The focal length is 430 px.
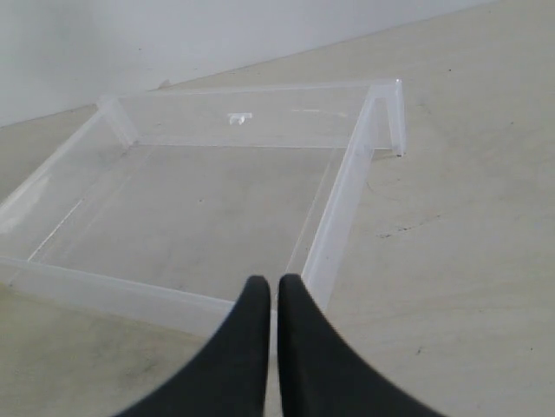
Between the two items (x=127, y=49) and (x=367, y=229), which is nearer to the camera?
(x=367, y=229)

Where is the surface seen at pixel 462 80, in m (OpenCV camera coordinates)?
(0.204, -0.120, 0.471)

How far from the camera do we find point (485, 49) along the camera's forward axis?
506 millimetres

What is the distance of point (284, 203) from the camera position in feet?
1.294

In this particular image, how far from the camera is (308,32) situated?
2.024 ft

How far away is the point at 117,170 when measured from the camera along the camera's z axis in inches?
20.16

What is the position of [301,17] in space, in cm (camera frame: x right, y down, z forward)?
(3.6, -24.2, 60.3)

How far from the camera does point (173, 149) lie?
51.6 centimetres

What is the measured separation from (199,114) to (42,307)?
0.242 metres

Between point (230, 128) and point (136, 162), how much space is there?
12.8 cm

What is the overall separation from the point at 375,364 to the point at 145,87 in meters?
0.555

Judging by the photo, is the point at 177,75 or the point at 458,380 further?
the point at 177,75

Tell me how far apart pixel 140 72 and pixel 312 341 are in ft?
2.116

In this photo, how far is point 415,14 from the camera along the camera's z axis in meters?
0.603

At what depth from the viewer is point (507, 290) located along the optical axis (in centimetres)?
27.9

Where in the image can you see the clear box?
(340,200)

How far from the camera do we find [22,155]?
1.999 feet

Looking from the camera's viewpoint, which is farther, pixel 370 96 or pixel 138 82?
pixel 138 82
